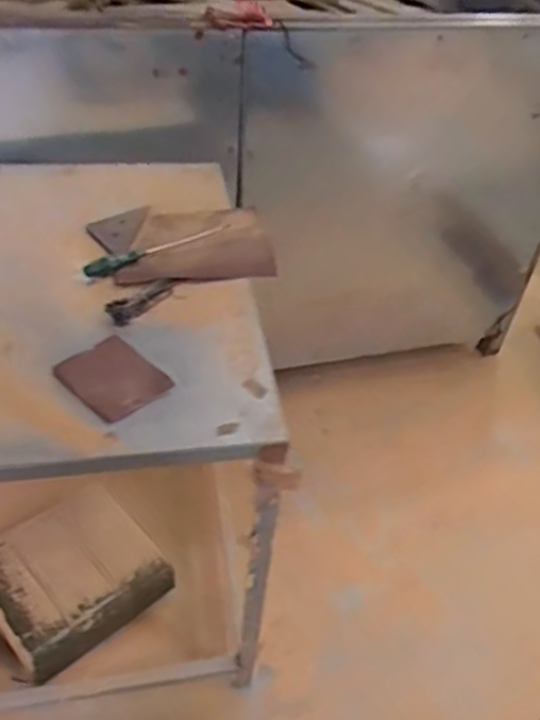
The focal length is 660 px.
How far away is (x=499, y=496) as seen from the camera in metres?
1.97

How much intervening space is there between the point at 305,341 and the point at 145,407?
120.6 cm

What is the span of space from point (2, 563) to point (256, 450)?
3.138ft

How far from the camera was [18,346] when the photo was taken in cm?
97.6

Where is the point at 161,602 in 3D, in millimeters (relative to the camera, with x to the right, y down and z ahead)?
(-283, 630, 1678)

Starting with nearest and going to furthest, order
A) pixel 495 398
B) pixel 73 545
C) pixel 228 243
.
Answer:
pixel 228 243
pixel 73 545
pixel 495 398

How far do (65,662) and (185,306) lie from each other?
0.93m

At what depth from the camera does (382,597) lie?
171.1cm

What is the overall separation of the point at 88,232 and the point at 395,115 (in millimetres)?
851

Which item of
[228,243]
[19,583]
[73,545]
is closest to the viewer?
[228,243]

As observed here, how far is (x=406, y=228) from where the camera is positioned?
189.4 centimetres

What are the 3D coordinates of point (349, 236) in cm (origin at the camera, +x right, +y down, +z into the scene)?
(22.5, -35.1, 187.9)

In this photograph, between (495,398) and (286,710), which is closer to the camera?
(286,710)

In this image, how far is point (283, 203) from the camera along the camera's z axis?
1.73 meters

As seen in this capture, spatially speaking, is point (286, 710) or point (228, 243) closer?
point (228, 243)

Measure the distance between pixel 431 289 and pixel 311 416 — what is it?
21.39 inches

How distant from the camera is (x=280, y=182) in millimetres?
1670

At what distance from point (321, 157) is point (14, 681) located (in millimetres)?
1451

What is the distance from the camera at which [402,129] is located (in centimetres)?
167.7

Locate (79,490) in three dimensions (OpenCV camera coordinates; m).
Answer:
(-0.480, 0.328, 1.643)

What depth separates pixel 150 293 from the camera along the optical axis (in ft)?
3.50

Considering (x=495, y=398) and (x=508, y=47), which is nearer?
(x=508, y=47)

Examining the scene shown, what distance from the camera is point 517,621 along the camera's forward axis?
1689 millimetres
